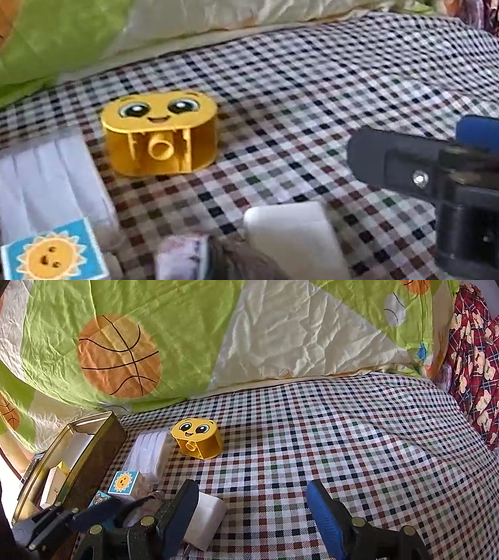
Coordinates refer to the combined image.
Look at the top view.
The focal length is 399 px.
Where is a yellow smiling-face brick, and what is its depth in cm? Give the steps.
Pixel: (158, 133)
Opposite edges: (105, 138), (217, 129)
Span in the image = sqrt((217 - 105)^2 + (138 - 129)^2) = 112 px
True span ≈ 5.9 cm
Distance = focal length * true span / span in the image = 399 * 5.9 / 112 = 21.0 cm
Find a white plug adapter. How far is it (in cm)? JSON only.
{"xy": [295, 245], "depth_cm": 15.1}
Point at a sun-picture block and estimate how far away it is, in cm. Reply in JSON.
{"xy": [53, 265], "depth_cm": 13.4}
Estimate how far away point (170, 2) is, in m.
0.273
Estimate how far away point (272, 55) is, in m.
0.316
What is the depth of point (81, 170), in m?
0.186
